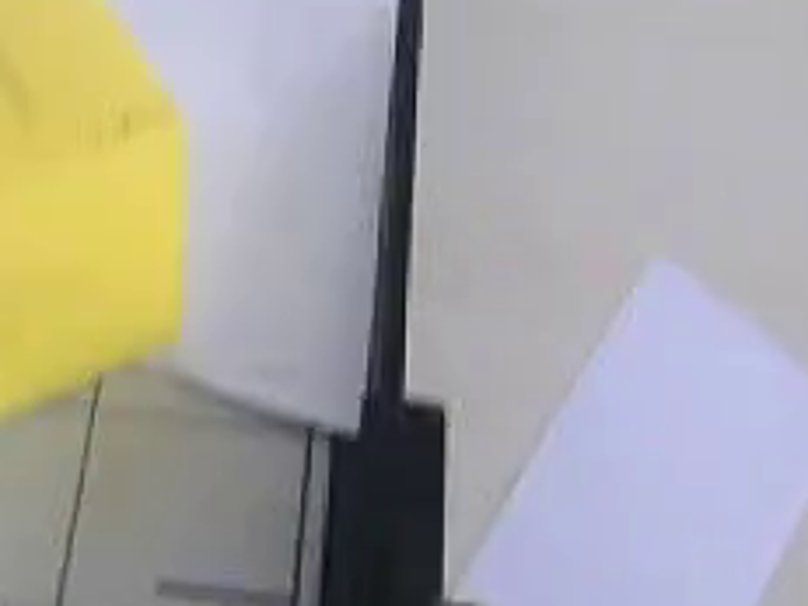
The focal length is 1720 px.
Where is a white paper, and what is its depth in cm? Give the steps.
Position in the image: (645, 534)
Endpoints: (538, 453), (767, 581)
Size in pixels = √((767 - 538)² + (581 - 453)²) = 262 px
Actual size ≈ 5.0 cm
Distance = focal length × actual size / size in pixels = 1720 × 5.0 / 262 = 32.8 cm
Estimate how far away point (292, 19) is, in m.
0.37
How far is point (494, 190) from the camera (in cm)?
39.1
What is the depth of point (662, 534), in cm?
34.4
